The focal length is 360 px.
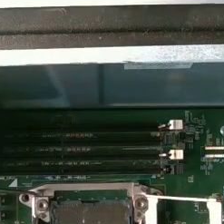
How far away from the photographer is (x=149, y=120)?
263 mm

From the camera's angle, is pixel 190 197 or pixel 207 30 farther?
pixel 190 197

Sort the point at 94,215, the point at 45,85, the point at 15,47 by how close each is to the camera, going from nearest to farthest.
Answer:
the point at 15,47, the point at 45,85, the point at 94,215

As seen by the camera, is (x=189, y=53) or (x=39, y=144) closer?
(x=189, y=53)

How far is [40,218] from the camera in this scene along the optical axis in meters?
0.248

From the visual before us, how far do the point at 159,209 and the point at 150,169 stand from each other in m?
0.030

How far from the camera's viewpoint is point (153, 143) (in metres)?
0.258

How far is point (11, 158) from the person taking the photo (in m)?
0.256

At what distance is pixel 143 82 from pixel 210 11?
79 mm

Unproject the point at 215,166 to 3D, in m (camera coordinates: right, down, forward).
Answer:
(0.075, 0.040, 0.261)

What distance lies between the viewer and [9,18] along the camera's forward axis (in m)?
0.117

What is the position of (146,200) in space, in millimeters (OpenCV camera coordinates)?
(24, 63, 248)

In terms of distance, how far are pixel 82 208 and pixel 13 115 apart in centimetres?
8.4

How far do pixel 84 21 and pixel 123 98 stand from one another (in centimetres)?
12.4

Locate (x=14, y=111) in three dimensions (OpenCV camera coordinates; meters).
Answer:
(-0.072, 0.000, 0.263)

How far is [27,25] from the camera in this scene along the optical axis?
0.382 feet

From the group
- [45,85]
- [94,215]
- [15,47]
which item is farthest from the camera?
[94,215]

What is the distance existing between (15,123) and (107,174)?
0.076m

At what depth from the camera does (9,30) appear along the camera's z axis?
0.116 meters

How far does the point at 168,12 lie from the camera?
118mm

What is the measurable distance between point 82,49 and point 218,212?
0.446 ft

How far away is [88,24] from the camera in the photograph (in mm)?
117
